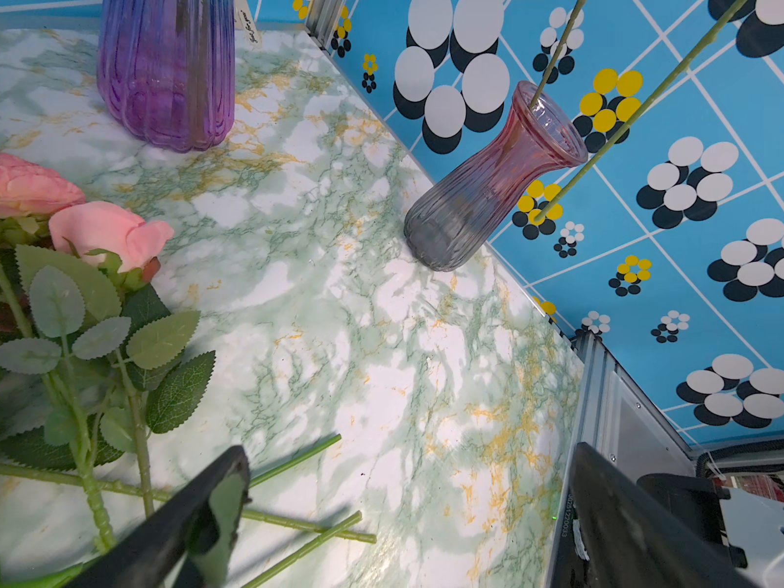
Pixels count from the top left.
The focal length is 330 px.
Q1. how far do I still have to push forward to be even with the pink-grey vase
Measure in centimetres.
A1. Approx. 30.7 centimeters

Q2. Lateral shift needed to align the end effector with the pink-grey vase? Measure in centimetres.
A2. 9.2 centimeters to the right

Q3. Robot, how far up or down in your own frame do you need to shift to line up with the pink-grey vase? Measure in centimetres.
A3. 1.4 centimeters up

